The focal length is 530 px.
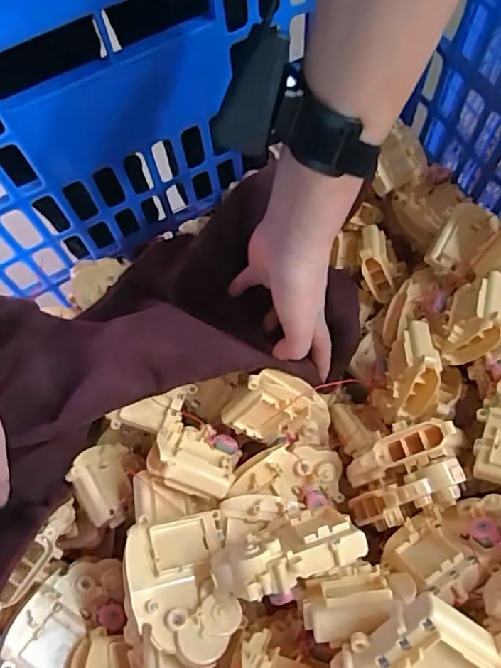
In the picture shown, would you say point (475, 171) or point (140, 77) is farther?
point (475, 171)

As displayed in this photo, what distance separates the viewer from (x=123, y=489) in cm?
45.7

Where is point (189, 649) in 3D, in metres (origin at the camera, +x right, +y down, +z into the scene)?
(-0.038, 0.199, 0.320)

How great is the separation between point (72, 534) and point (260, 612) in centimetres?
18.7

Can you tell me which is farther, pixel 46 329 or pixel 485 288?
pixel 46 329

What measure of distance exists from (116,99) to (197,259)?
5.65 inches

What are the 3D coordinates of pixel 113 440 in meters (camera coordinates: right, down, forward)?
(-0.127, 0.100, 0.491)

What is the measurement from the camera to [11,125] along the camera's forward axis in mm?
403

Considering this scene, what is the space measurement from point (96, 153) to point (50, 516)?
0.991 ft

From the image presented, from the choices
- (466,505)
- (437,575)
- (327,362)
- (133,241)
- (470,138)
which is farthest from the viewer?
(133,241)

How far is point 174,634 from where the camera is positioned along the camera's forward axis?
1.066ft

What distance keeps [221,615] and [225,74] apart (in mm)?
418

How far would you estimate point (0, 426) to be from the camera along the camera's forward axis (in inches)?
15.55

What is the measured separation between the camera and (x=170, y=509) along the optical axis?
41.3cm

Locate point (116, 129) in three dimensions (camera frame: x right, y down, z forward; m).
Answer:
(-0.110, -0.168, 0.456)

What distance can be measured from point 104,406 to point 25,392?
7.0cm

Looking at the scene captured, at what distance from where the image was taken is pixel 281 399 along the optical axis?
428 millimetres

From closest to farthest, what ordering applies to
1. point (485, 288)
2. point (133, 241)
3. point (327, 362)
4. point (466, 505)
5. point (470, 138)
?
point (466, 505) < point (485, 288) < point (327, 362) < point (470, 138) < point (133, 241)

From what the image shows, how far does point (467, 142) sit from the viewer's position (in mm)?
516

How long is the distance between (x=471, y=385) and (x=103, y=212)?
377 millimetres

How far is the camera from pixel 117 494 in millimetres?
450

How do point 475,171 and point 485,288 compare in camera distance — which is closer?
point 485,288

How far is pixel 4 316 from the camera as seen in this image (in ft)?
1.560
